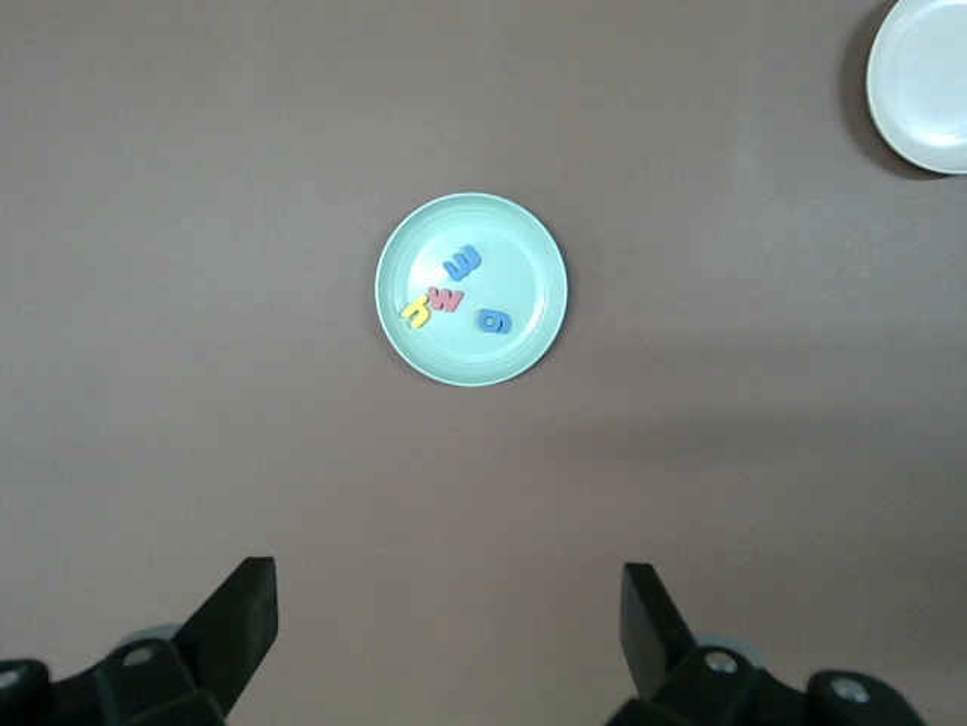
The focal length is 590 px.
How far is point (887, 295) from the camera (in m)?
0.63
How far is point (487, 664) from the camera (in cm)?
68.9
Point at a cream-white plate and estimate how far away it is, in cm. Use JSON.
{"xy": [917, 56], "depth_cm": 59.5}
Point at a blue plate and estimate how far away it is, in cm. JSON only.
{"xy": [472, 279], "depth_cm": 62.5}
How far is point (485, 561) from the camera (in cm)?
67.2
